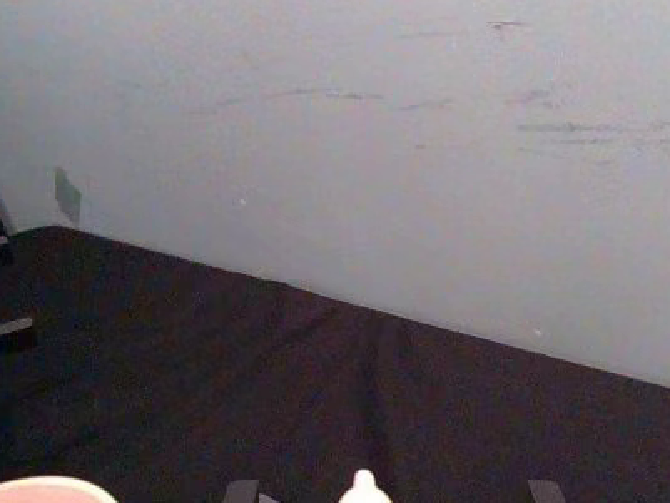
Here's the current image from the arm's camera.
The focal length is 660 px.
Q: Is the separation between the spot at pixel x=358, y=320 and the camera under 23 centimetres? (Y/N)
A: N
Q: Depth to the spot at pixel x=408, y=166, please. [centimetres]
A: Approx. 47.0 centimetres
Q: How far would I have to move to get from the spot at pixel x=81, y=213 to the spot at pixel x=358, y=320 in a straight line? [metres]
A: Approx. 0.457 metres
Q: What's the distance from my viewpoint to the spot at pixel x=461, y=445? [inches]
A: Approx. 15.2 inches
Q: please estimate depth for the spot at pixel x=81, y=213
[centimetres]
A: Approx. 82.9 centimetres
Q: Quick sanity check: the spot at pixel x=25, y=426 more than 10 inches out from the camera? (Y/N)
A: Y
